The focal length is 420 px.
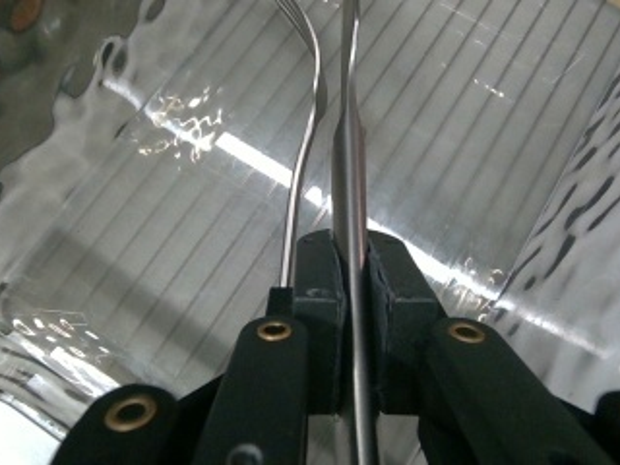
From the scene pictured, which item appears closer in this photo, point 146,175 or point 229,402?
point 229,402

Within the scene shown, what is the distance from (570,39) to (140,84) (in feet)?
0.575

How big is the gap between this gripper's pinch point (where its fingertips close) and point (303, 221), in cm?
4.4

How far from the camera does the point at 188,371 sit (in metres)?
0.142

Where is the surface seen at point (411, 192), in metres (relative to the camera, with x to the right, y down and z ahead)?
(0.038, -0.015, 0.158)

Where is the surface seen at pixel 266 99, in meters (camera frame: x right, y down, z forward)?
(-0.017, -0.052, 0.163)

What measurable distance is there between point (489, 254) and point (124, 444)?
13.7 centimetres

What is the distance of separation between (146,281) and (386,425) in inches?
3.64

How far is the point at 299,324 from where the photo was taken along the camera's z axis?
0.241 feet

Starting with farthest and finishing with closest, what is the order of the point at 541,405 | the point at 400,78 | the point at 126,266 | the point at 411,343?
the point at 400,78, the point at 126,266, the point at 411,343, the point at 541,405

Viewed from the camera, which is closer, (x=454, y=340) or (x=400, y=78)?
(x=454, y=340)

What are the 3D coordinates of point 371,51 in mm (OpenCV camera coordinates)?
(25, -73, 170)

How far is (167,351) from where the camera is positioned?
143 mm

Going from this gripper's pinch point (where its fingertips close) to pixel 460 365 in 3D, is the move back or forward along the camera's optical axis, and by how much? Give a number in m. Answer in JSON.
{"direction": "back", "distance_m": 0.050}

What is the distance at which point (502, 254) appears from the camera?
15.4 centimetres

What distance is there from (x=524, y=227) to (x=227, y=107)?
12.1 cm

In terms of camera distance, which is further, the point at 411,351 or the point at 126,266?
the point at 126,266

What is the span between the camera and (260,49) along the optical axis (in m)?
0.168

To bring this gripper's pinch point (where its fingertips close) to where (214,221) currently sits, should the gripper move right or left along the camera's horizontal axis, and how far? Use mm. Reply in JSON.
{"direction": "left", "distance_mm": 42}

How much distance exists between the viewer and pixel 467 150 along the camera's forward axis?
0.163 meters

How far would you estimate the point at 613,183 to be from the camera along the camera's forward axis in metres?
0.124

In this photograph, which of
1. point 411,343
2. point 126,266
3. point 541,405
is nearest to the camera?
point 541,405

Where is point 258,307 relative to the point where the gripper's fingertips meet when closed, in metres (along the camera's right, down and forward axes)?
(-0.025, 0.017, 0.034)

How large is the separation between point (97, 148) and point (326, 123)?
8.7cm

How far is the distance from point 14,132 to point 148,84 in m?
0.049

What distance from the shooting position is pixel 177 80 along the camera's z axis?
163mm

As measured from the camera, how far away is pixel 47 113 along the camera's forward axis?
0.151 m
